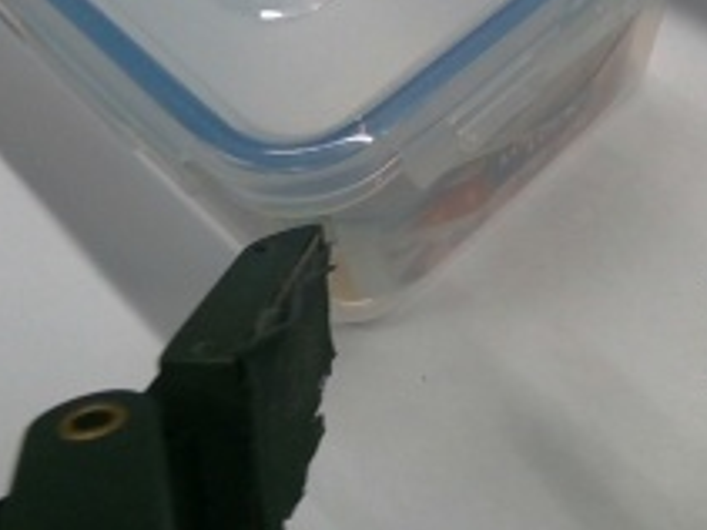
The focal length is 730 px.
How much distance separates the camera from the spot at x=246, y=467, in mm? 74 millimeters.
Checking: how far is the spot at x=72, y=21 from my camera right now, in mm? 128 millimeters.
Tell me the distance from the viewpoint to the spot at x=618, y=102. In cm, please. 18.4 centimeters.
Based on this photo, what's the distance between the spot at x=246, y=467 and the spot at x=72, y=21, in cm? 8.8 centimeters.
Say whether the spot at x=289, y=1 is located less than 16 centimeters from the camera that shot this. No.
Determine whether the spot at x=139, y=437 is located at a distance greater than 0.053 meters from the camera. Yes.
